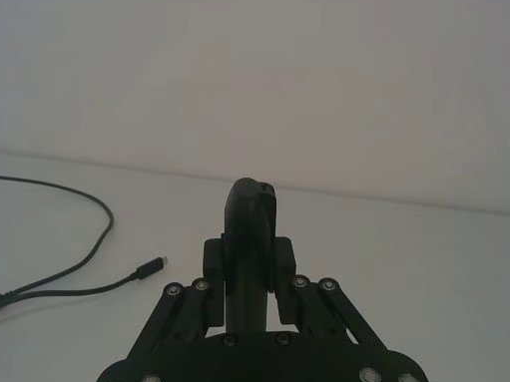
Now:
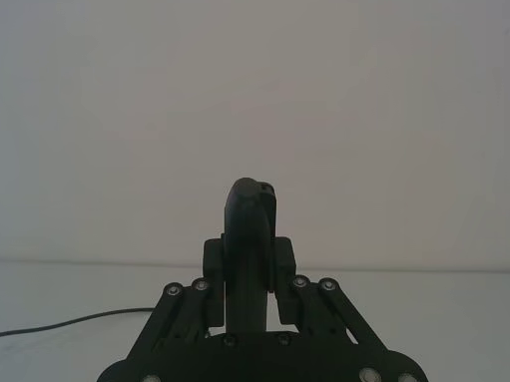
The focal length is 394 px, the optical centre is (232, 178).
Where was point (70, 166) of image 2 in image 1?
[13, 38]
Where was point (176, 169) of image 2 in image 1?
[124, 57]
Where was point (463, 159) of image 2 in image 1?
[403, 87]
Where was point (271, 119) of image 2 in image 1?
[227, 16]
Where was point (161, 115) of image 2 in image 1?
out of view
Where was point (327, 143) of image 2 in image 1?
[278, 51]
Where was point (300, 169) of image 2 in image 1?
[249, 75]
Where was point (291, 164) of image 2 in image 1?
[241, 68]
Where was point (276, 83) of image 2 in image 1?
out of view
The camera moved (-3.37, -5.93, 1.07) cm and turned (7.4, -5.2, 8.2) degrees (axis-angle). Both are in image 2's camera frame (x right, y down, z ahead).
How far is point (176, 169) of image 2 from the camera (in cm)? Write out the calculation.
Match in image 1: (124, 57)
Lens distortion: small
Corrected for the turn = (124, 57) rotated by (-7.4, 5.2, -8.2) degrees = (152, 126)
Disparity in y = 126 - 169 = -43 px
Pixels from centre = 126 - 178 = -52 px
Depth = (focal length · move down - pixels from centre · move ahead) / disparity = (394 · (-5.93) - (-52) · 1.07) / (-43) = (-2336.42 - (-55.64)) / (-43) = -2280.78 / (-43) = 53.0 cm
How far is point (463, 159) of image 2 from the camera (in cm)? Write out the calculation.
Match in image 1: (403, 87)
Lens distortion: small
Corrected for the turn = (403, 87) rotated by (-7.4, 5.2, -8.2) degrees = (431, 110)
Disparity in y = 110 - 159 = -49 px
Pixels from centre = 110 - 178 = -68 px
Depth = (focal length · move down - pixels from centre · move ahead) / disparity = (394 · (-5.93) - (-68) · 1.07) / (-49) = (-2336.42 - (-72.76)) / (-49) = -2263.66 / (-49) = 46.2 cm
